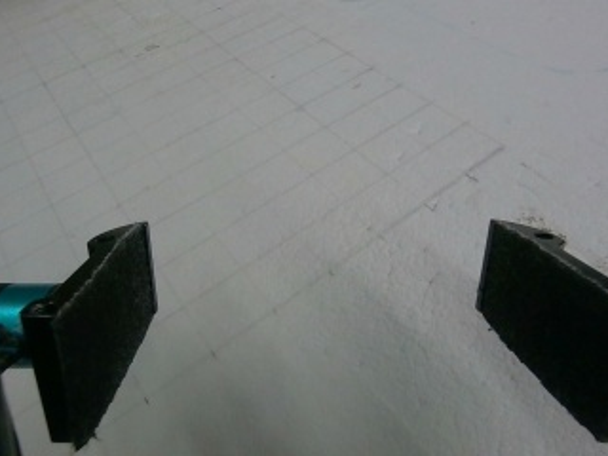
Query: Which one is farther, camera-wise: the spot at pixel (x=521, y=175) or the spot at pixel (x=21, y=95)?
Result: The spot at pixel (x=21, y=95).
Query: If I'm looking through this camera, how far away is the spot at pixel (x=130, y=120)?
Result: Approximately 20.2 centimetres.
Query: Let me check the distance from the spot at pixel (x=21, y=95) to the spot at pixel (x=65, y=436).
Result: Approximately 22.5 centimetres.
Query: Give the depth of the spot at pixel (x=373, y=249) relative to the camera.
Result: Approximately 15.3 centimetres.
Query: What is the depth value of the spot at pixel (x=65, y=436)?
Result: Approximately 6.4 centimetres.
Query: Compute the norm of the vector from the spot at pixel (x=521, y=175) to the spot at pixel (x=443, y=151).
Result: Approximately 3.2 centimetres.
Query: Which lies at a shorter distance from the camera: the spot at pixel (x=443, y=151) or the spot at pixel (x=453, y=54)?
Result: The spot at pixel (x=443, y=151).
